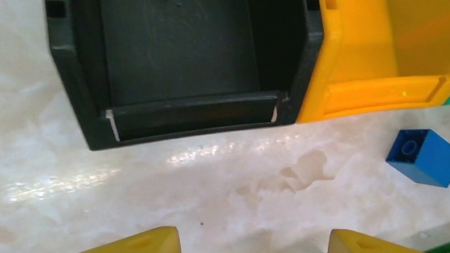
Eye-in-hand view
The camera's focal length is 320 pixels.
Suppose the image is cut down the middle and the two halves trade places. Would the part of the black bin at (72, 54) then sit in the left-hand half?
no
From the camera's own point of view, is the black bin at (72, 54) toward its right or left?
left
